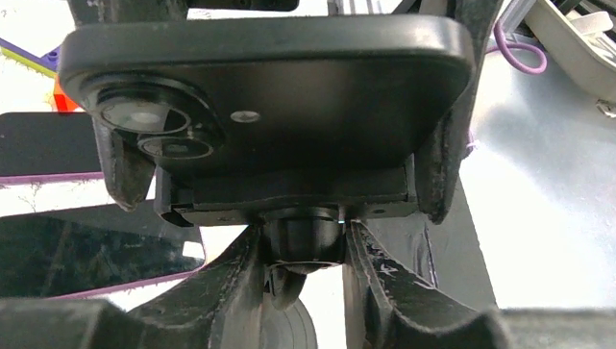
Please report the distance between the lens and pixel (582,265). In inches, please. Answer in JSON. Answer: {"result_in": 16.7}
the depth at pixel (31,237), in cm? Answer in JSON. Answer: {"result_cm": 29.7}
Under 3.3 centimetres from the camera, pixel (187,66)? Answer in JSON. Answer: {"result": false}
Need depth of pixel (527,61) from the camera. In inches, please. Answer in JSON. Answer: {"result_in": 25.6}
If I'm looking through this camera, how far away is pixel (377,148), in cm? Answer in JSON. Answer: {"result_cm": 9.8}
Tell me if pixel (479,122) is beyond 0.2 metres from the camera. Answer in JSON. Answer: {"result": true}
